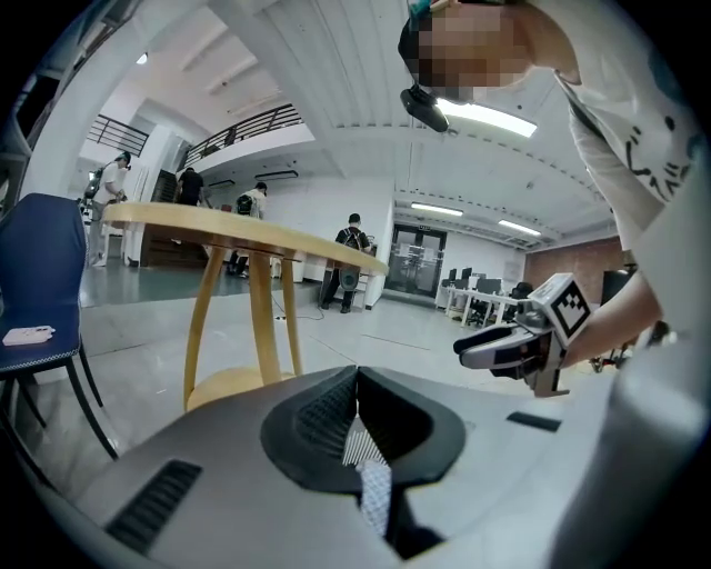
**How much distance separates the camera from point [336, 190], in meters?**
about 3.49 m

**Could you work out the distance between point [386, 351] and point [324, 367], in meters?**
about 0.68 m

**How far from the camera would you say point [234, 315] is, in meters?**
about 1.44 m

